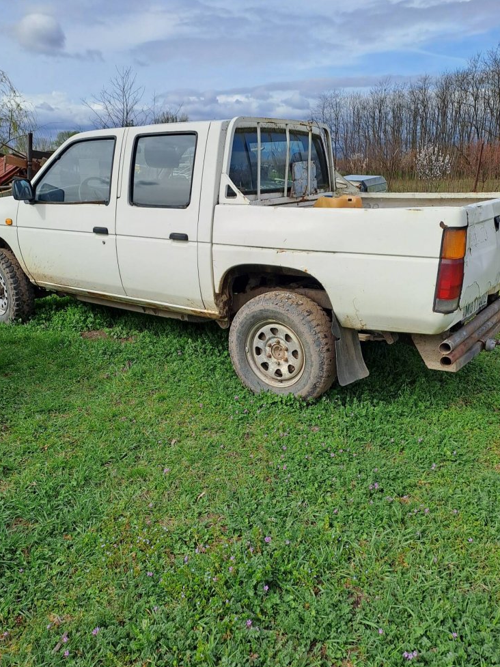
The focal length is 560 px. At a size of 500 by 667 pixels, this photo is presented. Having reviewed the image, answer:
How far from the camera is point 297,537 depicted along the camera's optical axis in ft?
9.35

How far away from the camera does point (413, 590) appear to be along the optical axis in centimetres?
253

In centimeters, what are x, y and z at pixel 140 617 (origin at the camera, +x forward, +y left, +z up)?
(242, 48, -124)

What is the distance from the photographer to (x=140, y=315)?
20.4 feet

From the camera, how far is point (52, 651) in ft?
7.50

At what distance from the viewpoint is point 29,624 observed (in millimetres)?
2420

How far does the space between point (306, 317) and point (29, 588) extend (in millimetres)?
2378

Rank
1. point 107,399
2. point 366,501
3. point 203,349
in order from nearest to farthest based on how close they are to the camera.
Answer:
point 366,501 → point 107,399 → point 203,349

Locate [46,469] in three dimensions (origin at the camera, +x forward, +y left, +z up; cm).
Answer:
(350, 128, -85)

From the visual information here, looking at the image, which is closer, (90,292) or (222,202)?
(222,202)

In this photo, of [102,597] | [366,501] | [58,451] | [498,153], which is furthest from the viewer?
[498,153]

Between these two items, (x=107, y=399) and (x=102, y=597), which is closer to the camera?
(x=102, y=597)

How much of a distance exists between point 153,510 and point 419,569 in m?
1.44

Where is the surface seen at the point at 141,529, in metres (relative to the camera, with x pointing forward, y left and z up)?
(2.94, 0.58, -1.04)

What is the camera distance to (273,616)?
2436mm

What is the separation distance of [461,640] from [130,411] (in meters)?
2.73

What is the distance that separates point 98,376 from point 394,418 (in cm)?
252

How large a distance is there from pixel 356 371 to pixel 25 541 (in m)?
2.42

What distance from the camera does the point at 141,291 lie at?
4.93 metres

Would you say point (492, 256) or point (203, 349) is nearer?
point (492, 256)

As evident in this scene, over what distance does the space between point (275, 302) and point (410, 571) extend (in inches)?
82.2

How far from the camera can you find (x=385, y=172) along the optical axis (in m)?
16.6

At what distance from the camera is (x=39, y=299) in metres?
6.88
